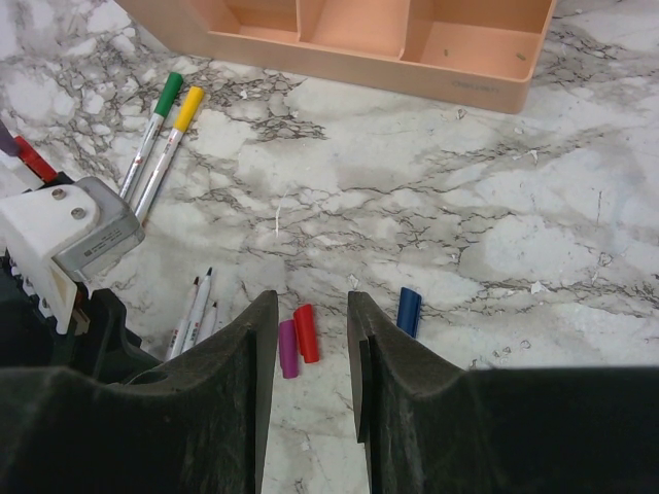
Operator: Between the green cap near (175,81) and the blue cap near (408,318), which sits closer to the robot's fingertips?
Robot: blue cap
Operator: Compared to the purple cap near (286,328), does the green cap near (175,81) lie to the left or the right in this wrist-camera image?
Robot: left
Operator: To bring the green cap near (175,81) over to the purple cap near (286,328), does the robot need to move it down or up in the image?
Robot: down
